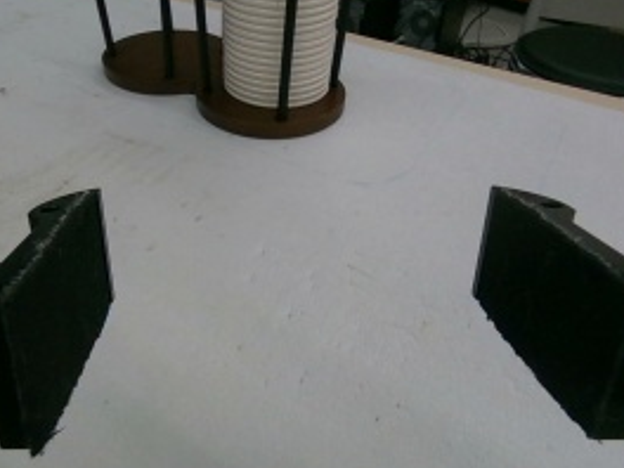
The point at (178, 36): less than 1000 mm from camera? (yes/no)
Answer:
yes
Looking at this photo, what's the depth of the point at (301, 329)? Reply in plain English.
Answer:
It's roughly 221 mm from the lens.
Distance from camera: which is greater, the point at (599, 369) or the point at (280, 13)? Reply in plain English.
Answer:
The point at (280, 13) is the farther one.
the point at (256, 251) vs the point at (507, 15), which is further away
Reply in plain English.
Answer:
The point at (507, 15).
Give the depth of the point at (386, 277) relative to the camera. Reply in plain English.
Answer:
250 mm.
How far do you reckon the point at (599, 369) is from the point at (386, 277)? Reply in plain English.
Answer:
Looks like 169 mm.
